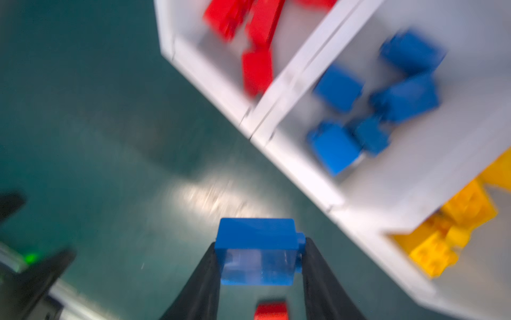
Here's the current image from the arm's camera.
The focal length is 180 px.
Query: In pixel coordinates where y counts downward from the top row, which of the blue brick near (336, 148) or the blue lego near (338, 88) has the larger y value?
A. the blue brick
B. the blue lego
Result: A
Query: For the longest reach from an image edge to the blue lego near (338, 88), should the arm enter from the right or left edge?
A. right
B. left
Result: B
